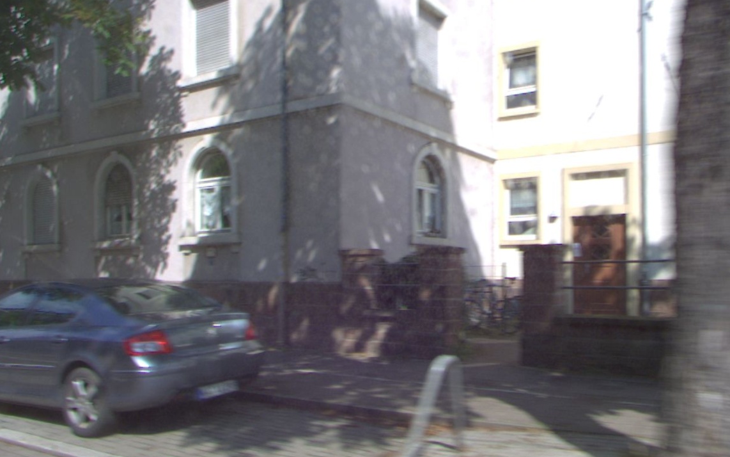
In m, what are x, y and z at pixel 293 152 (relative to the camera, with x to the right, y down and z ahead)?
(-1.23, -1.27, 11.23)

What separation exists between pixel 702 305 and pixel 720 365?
1.05 ft

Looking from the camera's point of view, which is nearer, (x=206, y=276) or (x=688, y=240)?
(x=688, y=240)

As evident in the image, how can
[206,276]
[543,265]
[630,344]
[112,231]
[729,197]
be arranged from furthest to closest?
[112,231]
[206,276]
[543,265]
[630,344]
[729,197]

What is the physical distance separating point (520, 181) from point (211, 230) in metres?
7.30

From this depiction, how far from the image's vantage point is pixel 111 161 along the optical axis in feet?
47.3

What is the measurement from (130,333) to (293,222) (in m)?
5.39

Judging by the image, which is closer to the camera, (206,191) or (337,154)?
(337,154)

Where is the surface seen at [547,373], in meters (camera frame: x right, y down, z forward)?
(2.41, 1.84, 8.02)

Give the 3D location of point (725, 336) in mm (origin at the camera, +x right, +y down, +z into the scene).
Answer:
(1929, 551, 3182)

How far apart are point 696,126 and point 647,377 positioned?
4.95m

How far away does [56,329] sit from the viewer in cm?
647

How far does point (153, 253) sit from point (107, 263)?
171 centimetres

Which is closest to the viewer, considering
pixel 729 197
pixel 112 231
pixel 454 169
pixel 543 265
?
pixel 729 197

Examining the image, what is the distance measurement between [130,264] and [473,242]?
24.8ft

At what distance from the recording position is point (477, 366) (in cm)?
875

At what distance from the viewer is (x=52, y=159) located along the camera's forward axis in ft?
52.1

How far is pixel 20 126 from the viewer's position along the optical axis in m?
16.9

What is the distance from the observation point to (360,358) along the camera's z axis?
9788 millimetres

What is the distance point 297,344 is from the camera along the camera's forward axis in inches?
427

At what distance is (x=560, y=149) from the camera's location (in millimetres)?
14420

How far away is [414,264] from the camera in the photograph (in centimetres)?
1024

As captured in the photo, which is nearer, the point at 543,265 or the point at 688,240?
the point at 688,240
